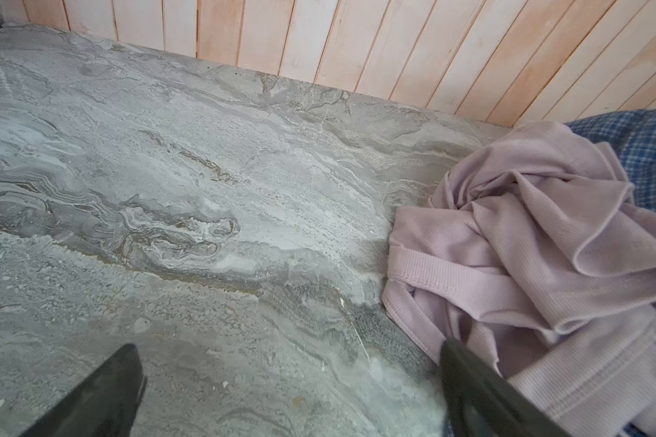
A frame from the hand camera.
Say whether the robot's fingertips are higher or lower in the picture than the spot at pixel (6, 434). Higher
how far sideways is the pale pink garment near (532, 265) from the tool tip Right by 17.3 centimetres
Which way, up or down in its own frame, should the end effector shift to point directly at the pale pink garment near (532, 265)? Down
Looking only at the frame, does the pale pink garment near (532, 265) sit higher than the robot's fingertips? Yes
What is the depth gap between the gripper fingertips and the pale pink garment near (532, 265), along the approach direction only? 10.2 centimetres
